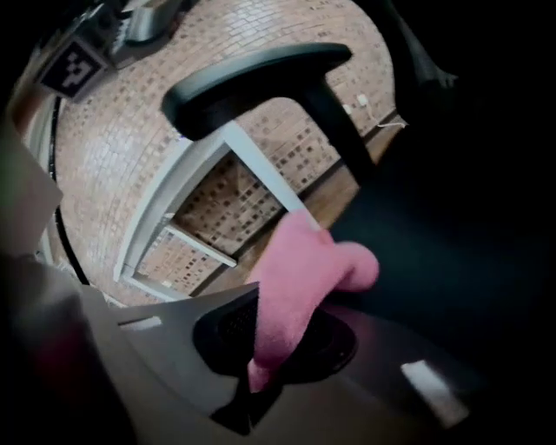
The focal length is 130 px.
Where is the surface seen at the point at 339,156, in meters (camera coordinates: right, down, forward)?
(0.498, -0.516, 0.994)

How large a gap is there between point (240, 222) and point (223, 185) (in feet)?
1.056

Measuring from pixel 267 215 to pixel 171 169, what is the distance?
0.830m

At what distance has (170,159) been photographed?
0.238 m

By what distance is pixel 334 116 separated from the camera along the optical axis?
0.425 feet

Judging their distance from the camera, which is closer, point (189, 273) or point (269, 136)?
point (269, 136)

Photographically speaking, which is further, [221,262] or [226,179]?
[221,262]

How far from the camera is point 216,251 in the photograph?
104.4cm

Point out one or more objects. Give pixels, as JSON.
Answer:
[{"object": "dark seat", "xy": [453, 225]}, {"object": "cloth", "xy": [303, 282]}]

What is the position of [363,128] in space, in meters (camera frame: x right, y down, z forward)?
(0.742, -0.800, 0.915)

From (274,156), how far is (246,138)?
0.613 m

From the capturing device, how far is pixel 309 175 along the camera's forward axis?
1005mm

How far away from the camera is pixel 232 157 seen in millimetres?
778

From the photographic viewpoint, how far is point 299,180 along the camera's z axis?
1.002 meters

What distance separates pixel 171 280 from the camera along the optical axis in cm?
105.5

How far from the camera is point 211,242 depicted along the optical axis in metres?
1.026

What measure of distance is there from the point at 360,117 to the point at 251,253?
151.3cm

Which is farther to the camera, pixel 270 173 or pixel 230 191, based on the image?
pixel 230 191
